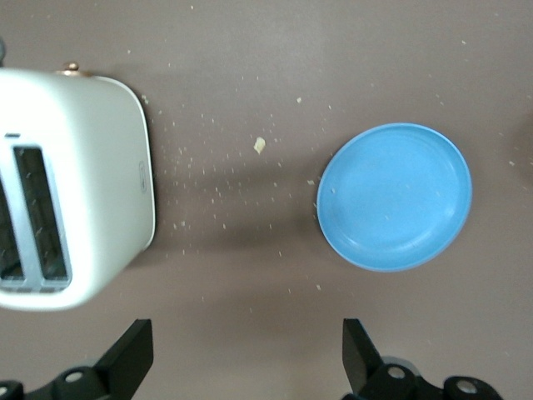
Query: Q: in the end effector's frame, how should the end effector translate to align with the toaster at x=78, y=212 (cm)?
Result: left: 16 centimetres; up: 4 centimetres
Query: Which direction, up or down in its own view, must the hand go to point right at the blue plate at x=395, y=199?
Result: up
Query: Which way is the blue plate at x=395, y=199 from the fingertips, left or right, and how far (cm)?
Result: right: 18 centimetres
